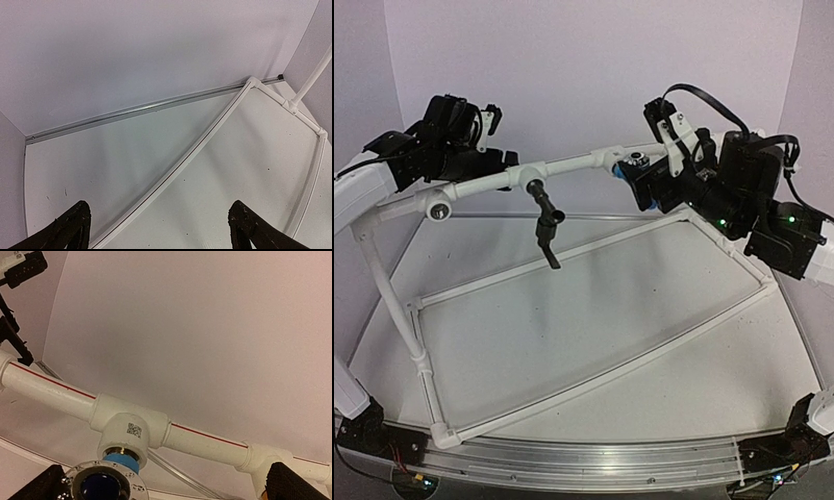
measured fingertip distance to the tee fitting @ <127, 427>:
3.5in
